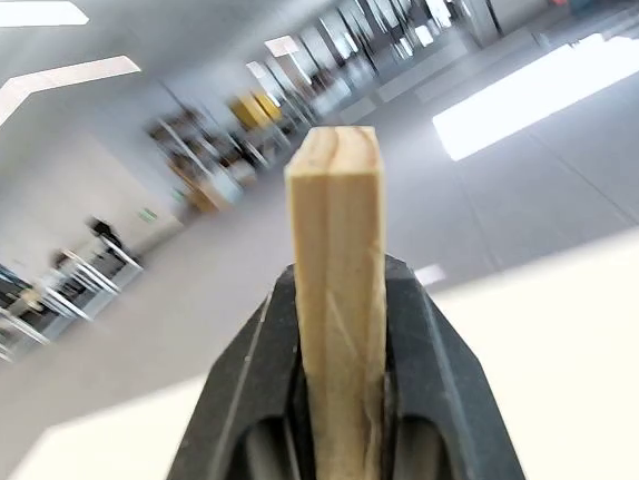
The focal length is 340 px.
* **depth reading for the spot at pixel x=374, y=463:** 65 millimetres
* **depth reading for the spot at pixel x=405, y=342:** 61 millimetres
* **depth reading for the spot at pixel x=267, y=317:** 69 millimetres
* **depth reading for the spot at pixel x=239, y=339:** 66 millimetres
